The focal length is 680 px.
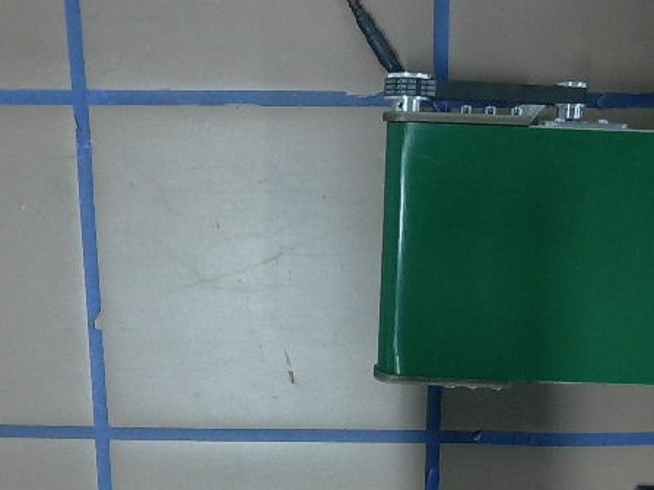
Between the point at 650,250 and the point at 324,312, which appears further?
the point at 324,312

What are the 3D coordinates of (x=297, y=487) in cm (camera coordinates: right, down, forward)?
(-2.2, 18.0, 49.9)

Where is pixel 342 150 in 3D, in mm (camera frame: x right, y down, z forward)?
(10, -63, 456)

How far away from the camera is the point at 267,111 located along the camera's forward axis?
17.92 inches

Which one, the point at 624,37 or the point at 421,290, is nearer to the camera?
the point at 421,290

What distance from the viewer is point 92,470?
1.664 feet

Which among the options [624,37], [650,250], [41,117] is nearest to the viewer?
[650,250]

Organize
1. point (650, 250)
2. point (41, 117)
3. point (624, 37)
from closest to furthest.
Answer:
point (650, 250)
point (624, 37)
point (41, 117)

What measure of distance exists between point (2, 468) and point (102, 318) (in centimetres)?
14.3

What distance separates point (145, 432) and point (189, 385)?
0.049m

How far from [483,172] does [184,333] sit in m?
0.240

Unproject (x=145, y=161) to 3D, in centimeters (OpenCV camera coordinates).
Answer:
(-12.2, -5.6, 46.6)

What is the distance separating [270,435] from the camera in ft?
1.618

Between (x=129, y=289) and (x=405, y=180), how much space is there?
0.218 meters

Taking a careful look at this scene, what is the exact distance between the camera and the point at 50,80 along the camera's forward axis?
462 millimetres

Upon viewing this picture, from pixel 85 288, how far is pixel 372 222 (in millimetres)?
206

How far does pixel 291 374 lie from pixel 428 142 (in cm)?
20.1

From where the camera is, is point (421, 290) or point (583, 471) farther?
point (583, 471)

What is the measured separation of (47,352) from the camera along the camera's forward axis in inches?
19.46

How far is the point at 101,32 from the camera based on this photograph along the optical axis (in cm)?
45.4

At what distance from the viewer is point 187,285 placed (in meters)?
0.479

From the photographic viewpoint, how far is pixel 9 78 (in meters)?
0.463

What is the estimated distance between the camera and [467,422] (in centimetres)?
48.1
